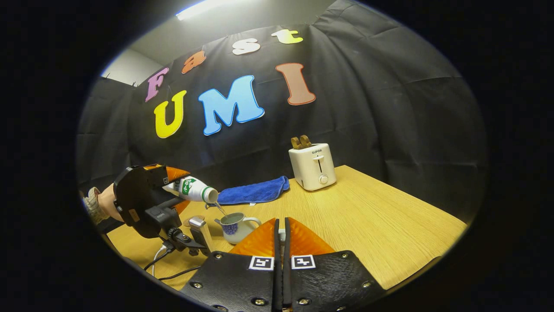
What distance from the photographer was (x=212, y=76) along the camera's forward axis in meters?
0.625

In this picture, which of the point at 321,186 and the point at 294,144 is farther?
the point at 294,144

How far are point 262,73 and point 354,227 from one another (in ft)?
2.756

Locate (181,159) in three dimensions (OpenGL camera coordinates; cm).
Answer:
(-59.4, 0.3, -68.1)

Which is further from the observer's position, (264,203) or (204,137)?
(204,137)

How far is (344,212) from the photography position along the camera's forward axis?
0.246 metres

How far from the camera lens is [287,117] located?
64.1 centimetres

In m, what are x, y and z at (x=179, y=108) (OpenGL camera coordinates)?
(-0.620, 0.361, -0.637)

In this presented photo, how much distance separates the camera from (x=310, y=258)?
0.062 metres

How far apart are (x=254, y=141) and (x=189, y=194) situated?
0.477 metres

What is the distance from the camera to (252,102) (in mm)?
637

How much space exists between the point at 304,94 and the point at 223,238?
0.751 metres

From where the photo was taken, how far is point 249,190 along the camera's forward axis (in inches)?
20.76

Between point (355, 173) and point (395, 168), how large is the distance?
180 millimetres

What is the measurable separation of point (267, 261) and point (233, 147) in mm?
661

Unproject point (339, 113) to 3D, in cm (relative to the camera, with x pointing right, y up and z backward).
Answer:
(30.5, 26.5, -60.6)

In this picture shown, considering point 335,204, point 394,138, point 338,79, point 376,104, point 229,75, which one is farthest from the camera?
point 229,75

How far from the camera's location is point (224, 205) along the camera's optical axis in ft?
1.641

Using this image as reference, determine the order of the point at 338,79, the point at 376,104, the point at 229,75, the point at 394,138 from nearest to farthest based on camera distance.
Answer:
the point at 394,138
the point at 376,104
the point at 338,79
the point at 229,75

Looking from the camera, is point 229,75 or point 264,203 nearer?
point 264,203

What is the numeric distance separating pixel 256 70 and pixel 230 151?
538 mm

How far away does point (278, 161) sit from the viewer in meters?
0.666

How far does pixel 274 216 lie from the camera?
33.2 cm
